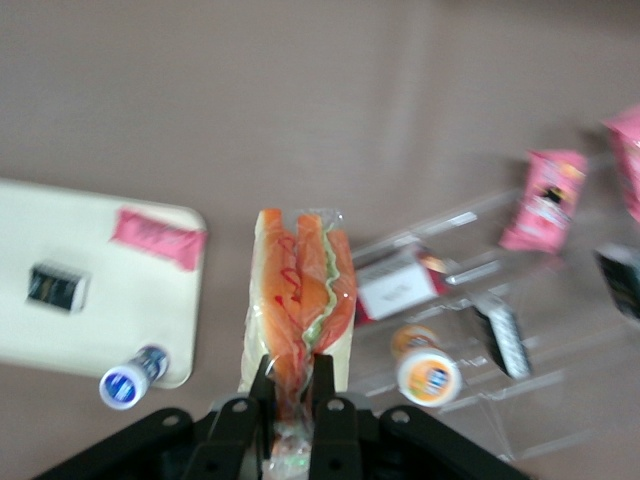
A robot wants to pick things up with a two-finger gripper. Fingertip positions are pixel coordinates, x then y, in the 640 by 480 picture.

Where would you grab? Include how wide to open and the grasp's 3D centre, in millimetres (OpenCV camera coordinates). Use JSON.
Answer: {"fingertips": [[66, 314], [76, 263]], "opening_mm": 81, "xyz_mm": [-373, 72, 563]}

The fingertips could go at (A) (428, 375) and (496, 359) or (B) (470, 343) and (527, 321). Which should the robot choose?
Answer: B

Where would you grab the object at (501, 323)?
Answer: [[475, 340], [522, 325]]

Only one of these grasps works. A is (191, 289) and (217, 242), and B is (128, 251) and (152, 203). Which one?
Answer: B

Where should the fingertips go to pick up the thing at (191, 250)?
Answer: [[153, 256], [171, 209]]

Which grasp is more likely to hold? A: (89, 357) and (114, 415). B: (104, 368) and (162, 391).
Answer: B

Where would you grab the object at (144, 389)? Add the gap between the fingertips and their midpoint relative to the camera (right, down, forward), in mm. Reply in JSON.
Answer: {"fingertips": [[115, 356], [152, 398]], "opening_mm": 75, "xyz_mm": [-260, 187, 521]}

